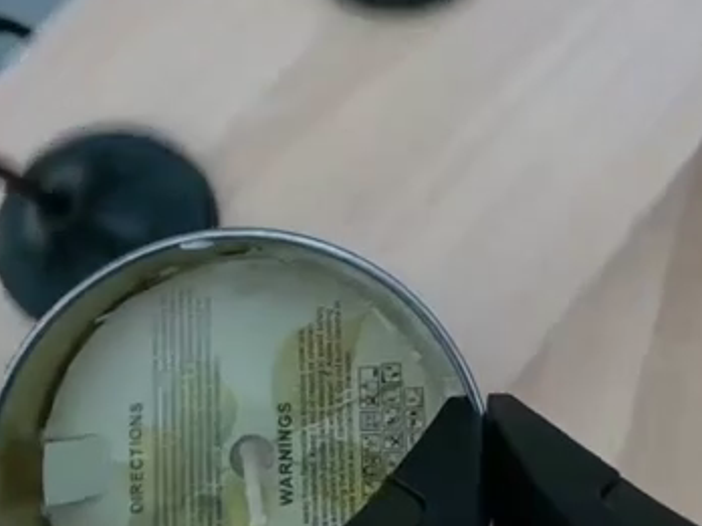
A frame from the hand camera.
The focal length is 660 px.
<question>For this image, determine the depth of the spot at (583, 408).</question>
<answer>Roughly 12.4 inches.</answer>
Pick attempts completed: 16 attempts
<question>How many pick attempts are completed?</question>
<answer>16 attempts</answer>
<question>Of the spot at (575, 172) and the spot at (206, 442), which sits deeper in the scene?</question>
<answer>The spot at (575, 172).</answer>
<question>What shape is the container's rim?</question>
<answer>Round</answer>
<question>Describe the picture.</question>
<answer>A round metal-rimmed container with a printed label inside sits by a black gripper, with a dark rounded object nearby on a pale wood-grain surface.</answer>
<question>What's the range from the camera to the spot at (255, 426)?</question>
<answer>Roughly 4.9 inches.</answer>
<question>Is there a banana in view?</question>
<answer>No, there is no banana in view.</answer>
